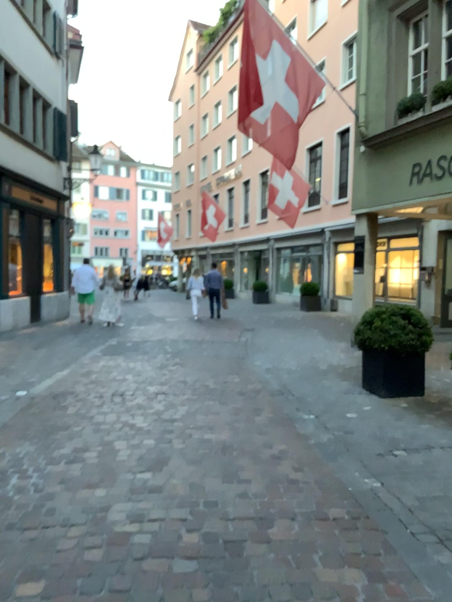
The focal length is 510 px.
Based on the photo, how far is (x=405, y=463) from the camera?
141 inches

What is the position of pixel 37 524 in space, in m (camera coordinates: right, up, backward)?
(-0.95, -1.16, -2.55)

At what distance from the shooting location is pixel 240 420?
4.41m

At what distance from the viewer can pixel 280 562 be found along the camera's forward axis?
229 cm

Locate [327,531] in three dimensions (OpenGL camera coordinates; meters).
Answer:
(0.52, -1.21, -2.59)

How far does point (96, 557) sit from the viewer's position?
226 centimetres

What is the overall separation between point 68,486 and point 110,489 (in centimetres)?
26

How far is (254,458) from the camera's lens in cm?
354

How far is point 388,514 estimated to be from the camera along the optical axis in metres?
2.83

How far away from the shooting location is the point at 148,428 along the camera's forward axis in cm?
412

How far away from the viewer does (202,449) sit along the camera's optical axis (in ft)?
12.1

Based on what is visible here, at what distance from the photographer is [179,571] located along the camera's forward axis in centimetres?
219

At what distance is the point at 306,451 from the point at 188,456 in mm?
886

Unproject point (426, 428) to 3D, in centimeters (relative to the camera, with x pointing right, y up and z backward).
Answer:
(173, -115, -436)
